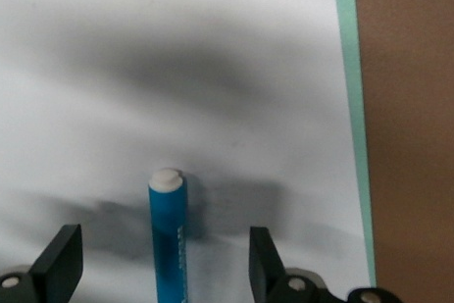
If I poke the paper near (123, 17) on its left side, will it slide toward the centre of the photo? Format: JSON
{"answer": "yes"}
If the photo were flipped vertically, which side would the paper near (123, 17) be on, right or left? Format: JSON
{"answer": "left"}
